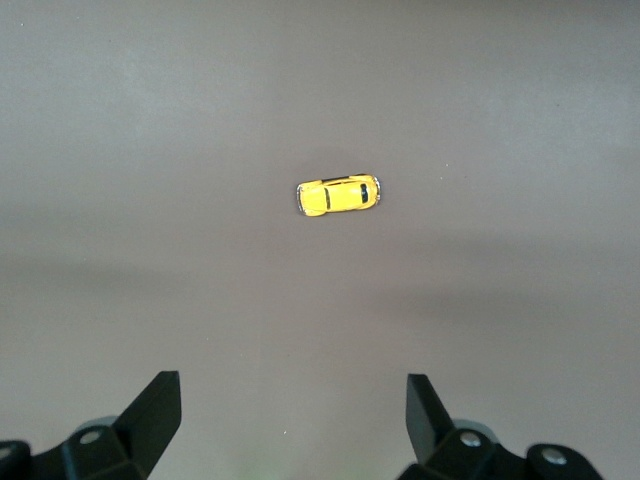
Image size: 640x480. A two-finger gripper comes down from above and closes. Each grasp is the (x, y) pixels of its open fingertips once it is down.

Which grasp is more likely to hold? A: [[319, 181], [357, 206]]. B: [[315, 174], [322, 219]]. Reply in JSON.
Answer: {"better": "B", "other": "too_narrow"}

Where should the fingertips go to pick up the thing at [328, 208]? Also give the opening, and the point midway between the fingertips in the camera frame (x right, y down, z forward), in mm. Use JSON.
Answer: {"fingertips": [[335, 171], [341, 215]], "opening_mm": 63, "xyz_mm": [22, -66, 539]}

